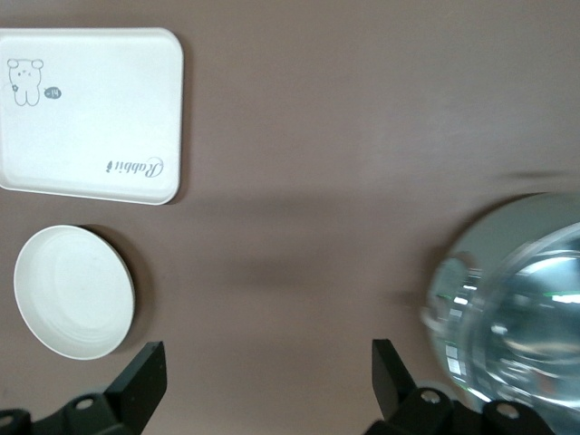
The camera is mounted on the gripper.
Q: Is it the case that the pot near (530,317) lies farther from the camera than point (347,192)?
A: No.
